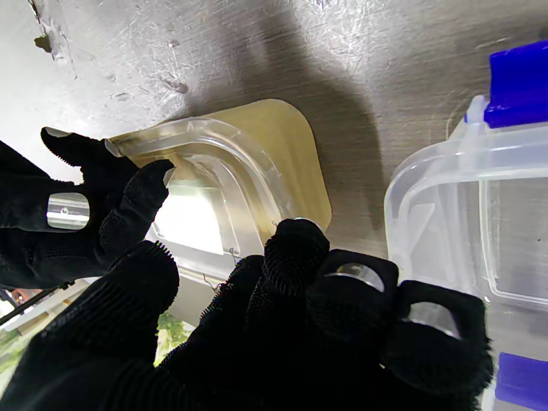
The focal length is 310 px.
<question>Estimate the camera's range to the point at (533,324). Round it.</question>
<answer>around 0.17 m</answer>
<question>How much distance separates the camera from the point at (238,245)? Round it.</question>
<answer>around 0.17 m</answer>
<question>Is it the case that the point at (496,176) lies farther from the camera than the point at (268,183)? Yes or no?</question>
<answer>no</answer>
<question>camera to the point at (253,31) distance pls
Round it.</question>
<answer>around 0.16 m</answer>
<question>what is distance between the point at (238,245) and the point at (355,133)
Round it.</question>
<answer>around 0.08 m</answer>
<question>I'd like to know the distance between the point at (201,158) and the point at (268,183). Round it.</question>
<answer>around 0.04 m</answer>
